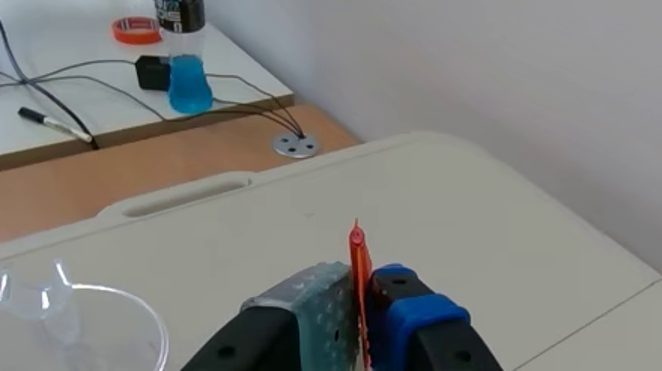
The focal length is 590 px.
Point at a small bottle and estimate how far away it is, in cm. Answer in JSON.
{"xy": [178, 0], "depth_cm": 83.1}
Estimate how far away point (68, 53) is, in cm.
103.1
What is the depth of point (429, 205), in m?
0.50
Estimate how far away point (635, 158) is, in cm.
60.0
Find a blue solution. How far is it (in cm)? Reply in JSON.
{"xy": [188, 93], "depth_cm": 94.2}
